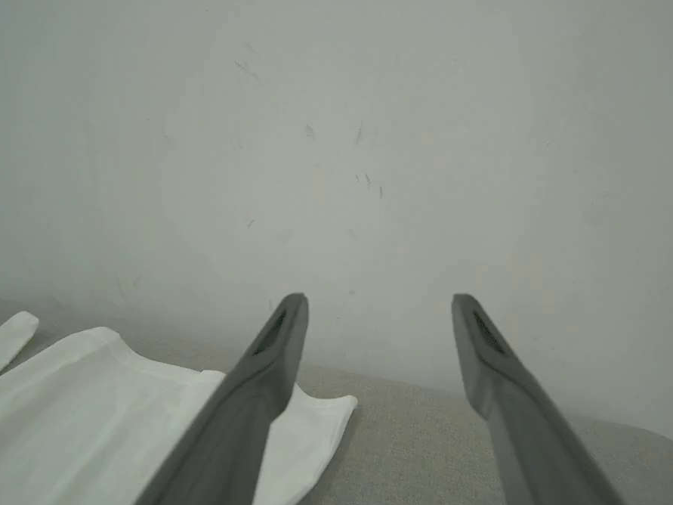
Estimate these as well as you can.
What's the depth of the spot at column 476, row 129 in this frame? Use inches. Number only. 17.4
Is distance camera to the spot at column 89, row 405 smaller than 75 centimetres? yep
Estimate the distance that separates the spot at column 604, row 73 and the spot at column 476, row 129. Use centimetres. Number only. 14.6
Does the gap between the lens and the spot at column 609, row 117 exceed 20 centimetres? yep
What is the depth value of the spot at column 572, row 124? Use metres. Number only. 0.408
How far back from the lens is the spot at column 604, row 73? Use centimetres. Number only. 38.7
